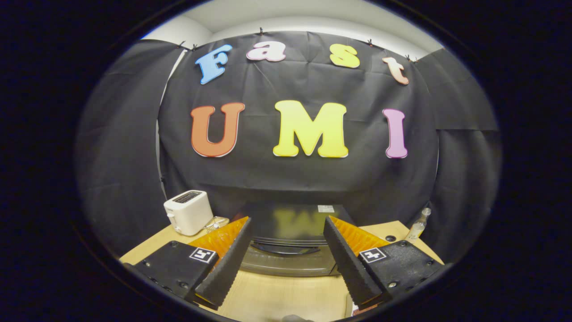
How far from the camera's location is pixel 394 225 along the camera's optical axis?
1.570ft

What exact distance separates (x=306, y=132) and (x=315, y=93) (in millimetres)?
231

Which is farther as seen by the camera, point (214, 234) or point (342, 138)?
point (342, 138)

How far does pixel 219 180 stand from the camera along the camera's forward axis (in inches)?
23.63

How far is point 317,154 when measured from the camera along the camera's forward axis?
0.606 meters

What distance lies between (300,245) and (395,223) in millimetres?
584

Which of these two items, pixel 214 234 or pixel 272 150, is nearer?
pixel 214 234

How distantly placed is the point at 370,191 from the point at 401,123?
437 mm

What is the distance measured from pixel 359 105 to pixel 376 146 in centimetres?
23.8

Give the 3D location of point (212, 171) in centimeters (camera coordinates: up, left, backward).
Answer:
(-4.3, 35.7, -59.8)

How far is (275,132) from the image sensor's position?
605 millimetres

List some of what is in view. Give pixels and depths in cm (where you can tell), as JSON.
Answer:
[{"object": "small clear bottle", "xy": [418, 226]}, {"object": "white toaster", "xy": [188, 212], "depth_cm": 38.9}, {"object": "small crinkled clear packet", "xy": [216, 222]}, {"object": "oven", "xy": [290, 250], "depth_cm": 22.4}, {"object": "small white sticker", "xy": [325, 208], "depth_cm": 40.5}, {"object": "bench", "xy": [281, 295]}]

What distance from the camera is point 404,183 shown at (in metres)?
0.584

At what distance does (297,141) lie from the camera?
1.995 ft

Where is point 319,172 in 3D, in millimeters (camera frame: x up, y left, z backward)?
(-44, -124, -604)

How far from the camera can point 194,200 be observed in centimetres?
43.6

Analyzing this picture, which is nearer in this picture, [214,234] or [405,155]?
[214,234]

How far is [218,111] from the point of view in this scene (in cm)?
59.2
